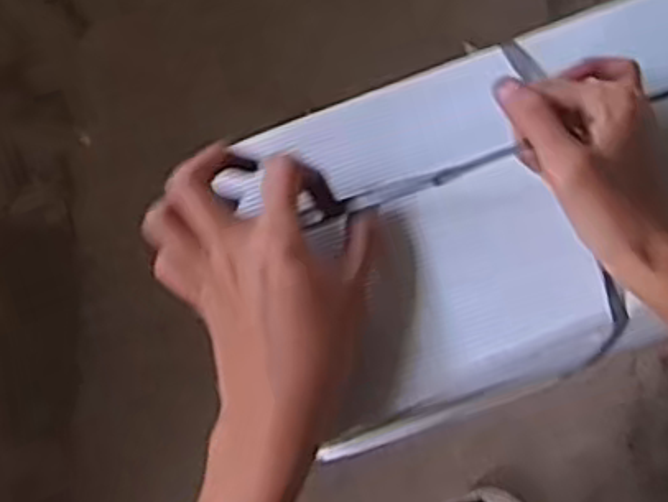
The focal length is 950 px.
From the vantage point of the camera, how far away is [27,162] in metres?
1.501

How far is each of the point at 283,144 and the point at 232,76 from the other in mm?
1125

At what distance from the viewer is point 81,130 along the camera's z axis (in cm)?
152.2

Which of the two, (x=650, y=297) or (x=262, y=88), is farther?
(x=262, y=88)

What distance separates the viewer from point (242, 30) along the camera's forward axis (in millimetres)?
1580

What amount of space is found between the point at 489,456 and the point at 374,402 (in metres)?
0.936

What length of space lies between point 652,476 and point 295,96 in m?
0.775

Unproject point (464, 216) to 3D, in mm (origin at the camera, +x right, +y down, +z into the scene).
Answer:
(63, -17, 455)

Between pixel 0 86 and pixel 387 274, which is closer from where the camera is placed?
pixel 387 274

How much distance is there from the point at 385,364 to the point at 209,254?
0.099m

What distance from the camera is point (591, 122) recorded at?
0.395 metres

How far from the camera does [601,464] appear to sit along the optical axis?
1319 mm

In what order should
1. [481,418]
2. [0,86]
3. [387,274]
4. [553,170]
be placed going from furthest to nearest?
[0,86] → [481,418] → [387,274] → [553,170]

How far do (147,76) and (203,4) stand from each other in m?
0.164

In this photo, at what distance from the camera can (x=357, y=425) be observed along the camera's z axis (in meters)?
0.451

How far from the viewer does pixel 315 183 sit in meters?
0.456

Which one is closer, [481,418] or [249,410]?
[249,410]

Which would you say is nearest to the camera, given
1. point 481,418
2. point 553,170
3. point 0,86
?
point 553,170

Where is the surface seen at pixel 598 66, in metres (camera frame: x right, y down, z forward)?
(0.127, -0.088, 0.441)

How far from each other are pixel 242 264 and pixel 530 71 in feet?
0.563

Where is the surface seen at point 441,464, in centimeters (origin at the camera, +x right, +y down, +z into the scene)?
(15.2, 29.2, 135.0)

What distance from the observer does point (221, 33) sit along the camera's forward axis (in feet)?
5.162

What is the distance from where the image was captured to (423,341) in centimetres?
45.9
